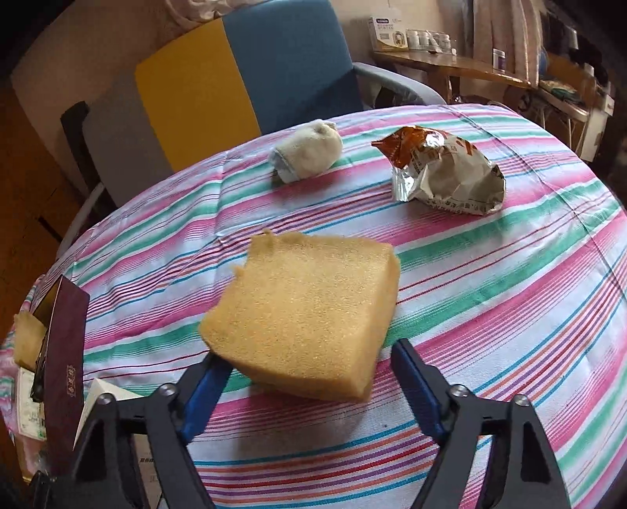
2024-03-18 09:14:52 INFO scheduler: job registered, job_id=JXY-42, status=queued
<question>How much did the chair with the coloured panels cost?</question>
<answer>Can't tell from the photo.</answer>
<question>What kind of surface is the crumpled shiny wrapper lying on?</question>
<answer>It is lying on a table covered with a colourful striped cloth.</answer>
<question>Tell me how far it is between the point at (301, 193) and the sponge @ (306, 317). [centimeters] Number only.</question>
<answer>15.1</answer>
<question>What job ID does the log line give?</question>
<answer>The job ID is JXY-42.</answer>
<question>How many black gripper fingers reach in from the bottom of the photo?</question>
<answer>Two black gripper fingers reach in from the bottom.</answer>
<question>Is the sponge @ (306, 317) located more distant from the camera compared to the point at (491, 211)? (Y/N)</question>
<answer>N</answer>
